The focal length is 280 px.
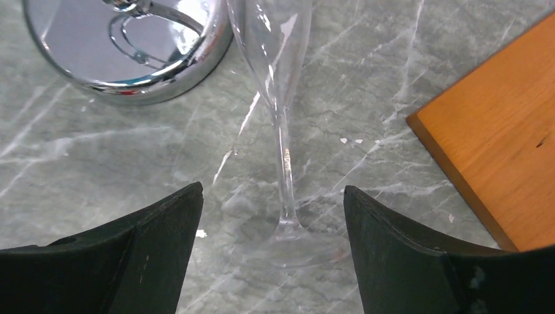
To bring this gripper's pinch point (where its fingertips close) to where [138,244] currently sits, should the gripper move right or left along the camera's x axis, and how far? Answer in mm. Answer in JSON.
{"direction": "left", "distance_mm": 38}

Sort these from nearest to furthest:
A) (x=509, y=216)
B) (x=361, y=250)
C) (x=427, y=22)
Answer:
1. (x=361, y=250)
2. (x=509, y=216)
3. (x=427, y=22)

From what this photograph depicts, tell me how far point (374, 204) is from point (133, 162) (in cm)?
17.2

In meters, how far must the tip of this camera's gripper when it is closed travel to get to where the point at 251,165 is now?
0.058

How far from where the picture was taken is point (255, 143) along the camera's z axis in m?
0.204

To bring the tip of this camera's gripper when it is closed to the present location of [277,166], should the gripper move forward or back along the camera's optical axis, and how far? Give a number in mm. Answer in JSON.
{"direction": "forward", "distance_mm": 53}

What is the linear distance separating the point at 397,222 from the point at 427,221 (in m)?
0.127

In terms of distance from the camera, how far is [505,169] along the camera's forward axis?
0.593 ft

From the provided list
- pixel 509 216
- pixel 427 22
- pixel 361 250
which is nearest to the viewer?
pixel 361 250

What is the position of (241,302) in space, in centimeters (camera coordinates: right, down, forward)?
(-2.9, 10.3, 19.9)

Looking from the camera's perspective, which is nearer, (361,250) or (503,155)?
(361,250)

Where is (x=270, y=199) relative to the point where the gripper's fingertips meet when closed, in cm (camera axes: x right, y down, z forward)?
(-0.3, 1.3, 5.3)

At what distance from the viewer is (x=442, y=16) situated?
0.677 ft

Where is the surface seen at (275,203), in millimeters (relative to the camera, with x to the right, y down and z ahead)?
(-5, 34, 202)

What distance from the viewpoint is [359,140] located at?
0.203 meters

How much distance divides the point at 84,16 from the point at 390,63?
0.708ft

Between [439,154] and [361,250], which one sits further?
[439,154]

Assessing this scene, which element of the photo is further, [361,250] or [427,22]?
[427,22]

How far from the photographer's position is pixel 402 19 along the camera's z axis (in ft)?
0.678

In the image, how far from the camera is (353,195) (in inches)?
5.07

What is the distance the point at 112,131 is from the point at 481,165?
0.254m

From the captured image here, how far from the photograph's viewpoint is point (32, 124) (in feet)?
0.679

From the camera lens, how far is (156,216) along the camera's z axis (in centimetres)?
9.8

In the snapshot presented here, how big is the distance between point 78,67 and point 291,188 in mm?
166

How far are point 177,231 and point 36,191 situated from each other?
0.163 meters

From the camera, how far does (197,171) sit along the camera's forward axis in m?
0.204

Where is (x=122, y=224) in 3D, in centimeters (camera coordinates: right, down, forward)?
(-5.2, 2.2, 9.2)
